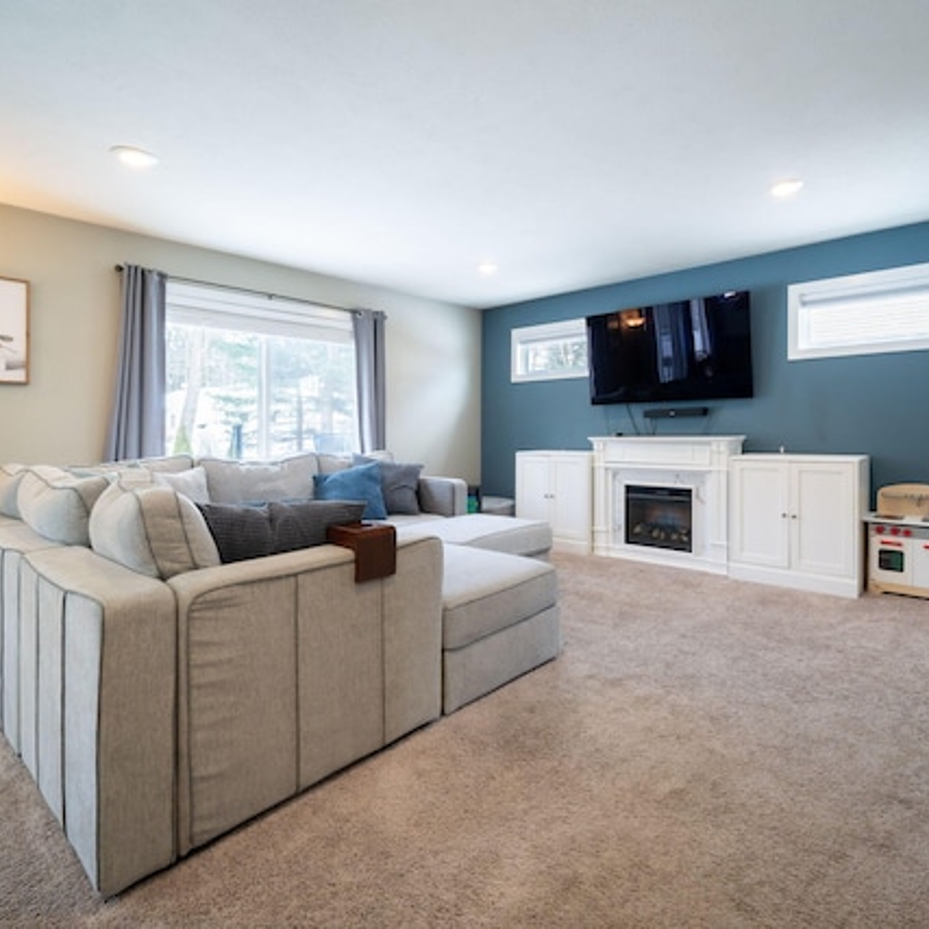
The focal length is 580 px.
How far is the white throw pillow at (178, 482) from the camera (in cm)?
355.7
